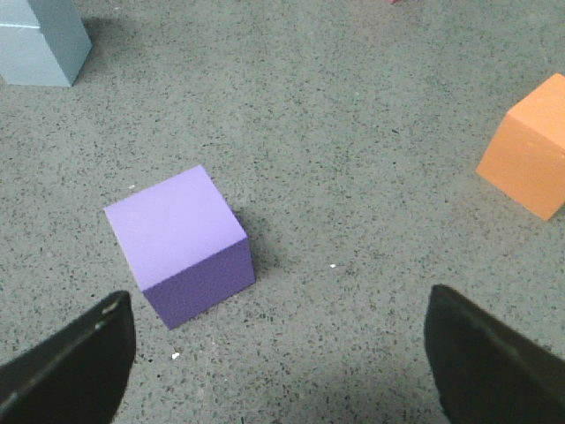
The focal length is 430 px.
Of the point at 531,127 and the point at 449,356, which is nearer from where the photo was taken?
the point at 449,356

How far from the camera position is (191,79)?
0.40m

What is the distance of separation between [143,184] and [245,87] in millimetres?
128

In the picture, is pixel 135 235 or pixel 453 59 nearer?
pixel 135 235

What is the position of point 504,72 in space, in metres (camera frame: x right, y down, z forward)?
(0.201, -0.115, 0.393)

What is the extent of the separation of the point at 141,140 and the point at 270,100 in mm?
114

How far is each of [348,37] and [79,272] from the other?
31.8 cm

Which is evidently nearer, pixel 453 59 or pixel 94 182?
pixel 94 182

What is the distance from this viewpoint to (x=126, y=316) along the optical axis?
0.11 m

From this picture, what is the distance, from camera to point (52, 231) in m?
0.31

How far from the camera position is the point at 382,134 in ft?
1.16

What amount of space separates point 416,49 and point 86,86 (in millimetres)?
306

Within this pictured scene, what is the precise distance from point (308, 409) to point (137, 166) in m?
0.21

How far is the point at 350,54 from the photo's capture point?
1.352 feet

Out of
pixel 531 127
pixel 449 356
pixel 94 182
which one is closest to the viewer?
pixel 449 356

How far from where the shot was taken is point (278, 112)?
1.218 ft

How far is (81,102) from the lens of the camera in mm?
382

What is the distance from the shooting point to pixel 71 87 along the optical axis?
0.39 meters

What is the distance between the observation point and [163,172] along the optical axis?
0.34 m

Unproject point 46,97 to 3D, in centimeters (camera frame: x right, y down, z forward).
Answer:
(-20.6, -9.2, 38.7)

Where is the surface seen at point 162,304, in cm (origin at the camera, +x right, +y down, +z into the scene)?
(-6.4, 5.6, 24.0)

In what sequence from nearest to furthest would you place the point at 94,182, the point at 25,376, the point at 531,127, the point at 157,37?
the point at 25,376 → the point at 531,127 → the point at 94,182 → the point at 157,37

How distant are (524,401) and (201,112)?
0.34m
